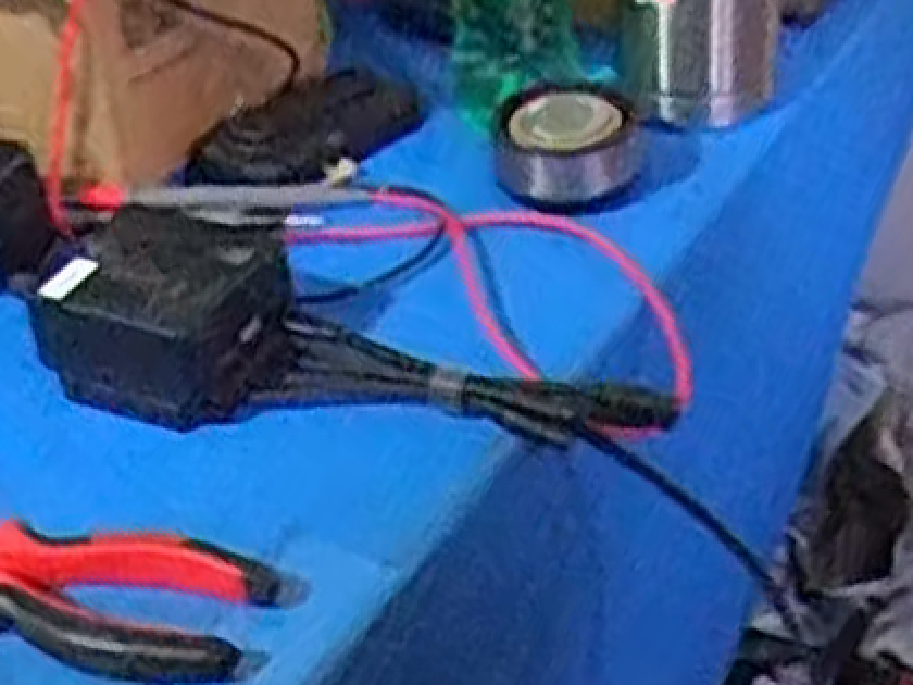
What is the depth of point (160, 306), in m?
0.59
